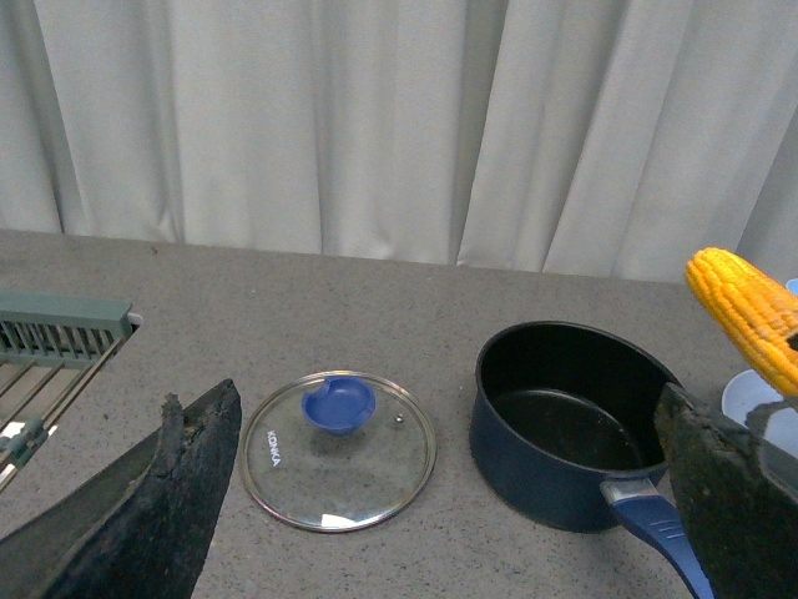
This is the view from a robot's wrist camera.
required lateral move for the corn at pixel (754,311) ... Right
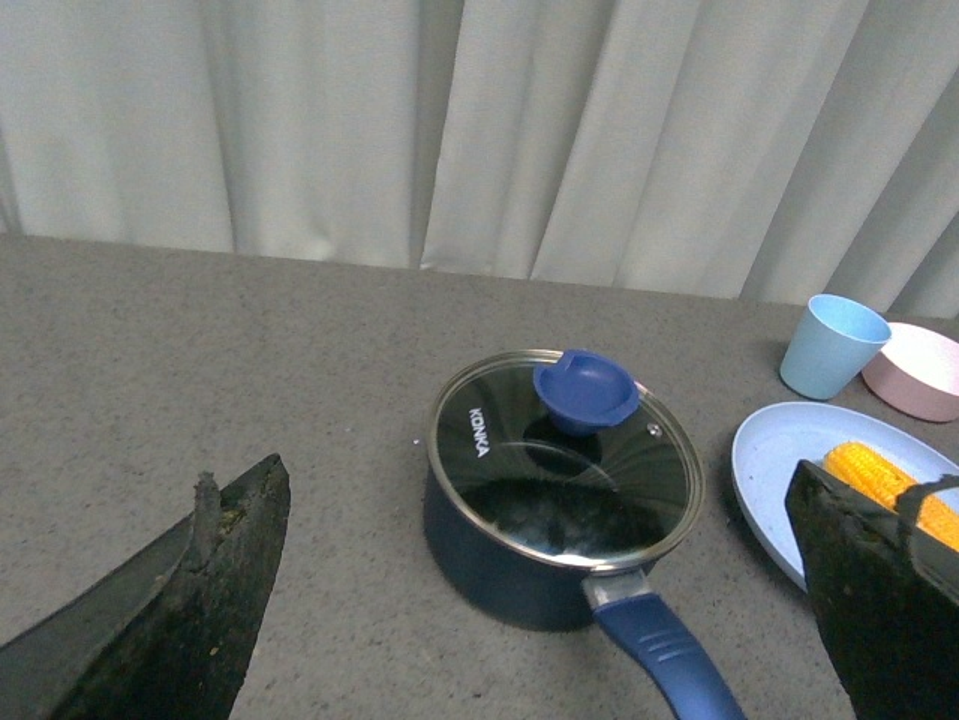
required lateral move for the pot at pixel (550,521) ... Right
